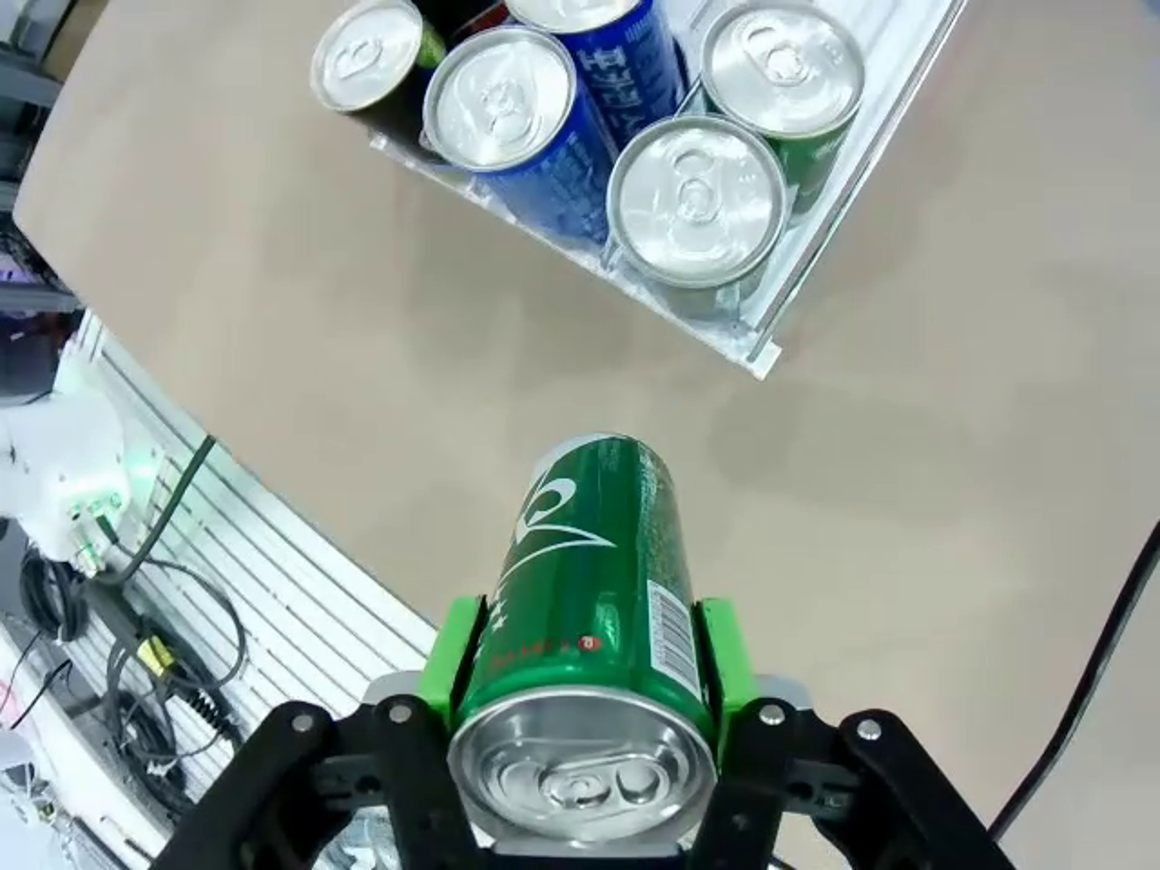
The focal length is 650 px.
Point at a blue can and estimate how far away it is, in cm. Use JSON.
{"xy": [510, 109], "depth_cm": 18.8}
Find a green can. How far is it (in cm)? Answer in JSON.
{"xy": [582, 738], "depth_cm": 9.9}
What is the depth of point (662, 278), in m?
0.187
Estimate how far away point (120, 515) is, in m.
0.583
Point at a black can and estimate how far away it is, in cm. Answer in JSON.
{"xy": [376, 58], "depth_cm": 21.4}
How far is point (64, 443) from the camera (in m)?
0.514
